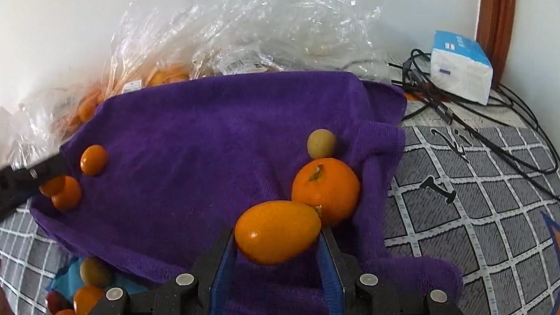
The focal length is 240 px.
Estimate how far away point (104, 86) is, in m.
0.323
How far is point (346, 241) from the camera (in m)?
0.130
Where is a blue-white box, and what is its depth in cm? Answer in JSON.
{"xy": [459, 71], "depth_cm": 21.5}
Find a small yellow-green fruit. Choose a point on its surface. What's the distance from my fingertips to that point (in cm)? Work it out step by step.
Where the fingertips would meet: at (278, 239), depth ≈ 12.9 cm
Small yellow-green fruit: at (322, 142), depth ≈ 17.4 cm
Ahead = object depth - fingertip depth = 17.4 - 12.9 = 4.5 cm
Right of the fingertips ≈ 3.2 cm
Down from the fingertips ≈ -5.9 cm
Distance = √(ahead² + right² + down²) = √(4.5² + 3.2² + (-5.9)²) = 8.1 cm
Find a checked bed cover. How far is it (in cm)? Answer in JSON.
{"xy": [467, 239], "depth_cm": 11.6}
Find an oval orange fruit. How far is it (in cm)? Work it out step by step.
Location: (277, 237)
Edges: (237, 246), (318, 214)
Apparent span = √((318 - 237)² + (246 - 214)²) = 87 px
Physical span ≈ 4.0 cm
Distance = focal length · physical span / apparent span = 240 · 4.0 / 87 = 11.0 cm
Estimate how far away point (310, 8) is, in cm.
25.0
